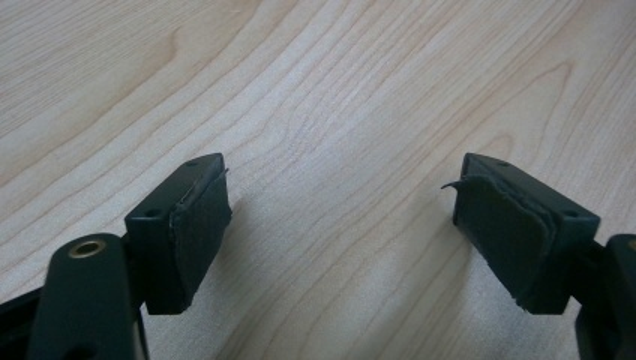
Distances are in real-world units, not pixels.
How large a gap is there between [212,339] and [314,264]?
0.114 feet

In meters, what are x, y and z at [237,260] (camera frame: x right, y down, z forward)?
(-0.024, 0.024, 0.098)

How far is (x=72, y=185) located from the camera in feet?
0.357

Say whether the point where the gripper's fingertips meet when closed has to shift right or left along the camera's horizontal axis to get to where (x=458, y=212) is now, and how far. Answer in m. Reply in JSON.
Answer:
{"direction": "right", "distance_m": 0.034}

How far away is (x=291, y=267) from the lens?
0.097 meters

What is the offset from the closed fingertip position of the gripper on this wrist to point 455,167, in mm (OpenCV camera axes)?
(37, -6, 1)

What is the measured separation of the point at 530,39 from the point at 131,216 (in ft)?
0.536

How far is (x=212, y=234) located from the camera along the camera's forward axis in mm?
80

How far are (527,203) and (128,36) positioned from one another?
15.9 centimetres

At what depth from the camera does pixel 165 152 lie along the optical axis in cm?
11.5

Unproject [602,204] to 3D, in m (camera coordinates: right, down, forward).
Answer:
(0.093, 0.008, 0.106)

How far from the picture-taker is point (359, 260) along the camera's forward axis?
0.098 metres

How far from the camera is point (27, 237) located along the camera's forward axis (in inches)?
3.97

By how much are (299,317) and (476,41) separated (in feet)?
0.431

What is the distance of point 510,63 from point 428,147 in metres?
0.057

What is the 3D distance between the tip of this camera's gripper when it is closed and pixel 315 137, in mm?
21

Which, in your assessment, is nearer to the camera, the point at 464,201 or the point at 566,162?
the point at 464,201

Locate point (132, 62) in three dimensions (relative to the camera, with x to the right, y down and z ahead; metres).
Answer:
(-0.077, -0.049, 0.133)

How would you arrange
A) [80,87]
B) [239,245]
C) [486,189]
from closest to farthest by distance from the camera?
[486,189], [239,245], [80,87]

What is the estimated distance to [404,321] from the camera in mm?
91

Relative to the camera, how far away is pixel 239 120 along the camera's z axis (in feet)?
0.396

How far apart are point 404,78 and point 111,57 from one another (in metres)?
0.121

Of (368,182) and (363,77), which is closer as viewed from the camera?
(368,182)

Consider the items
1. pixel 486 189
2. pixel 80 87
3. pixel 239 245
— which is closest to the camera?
pixel 486 189

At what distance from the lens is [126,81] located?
5.08 inches

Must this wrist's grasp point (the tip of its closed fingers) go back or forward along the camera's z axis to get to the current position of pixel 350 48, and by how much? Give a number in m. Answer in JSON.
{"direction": "forward", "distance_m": 0.025}
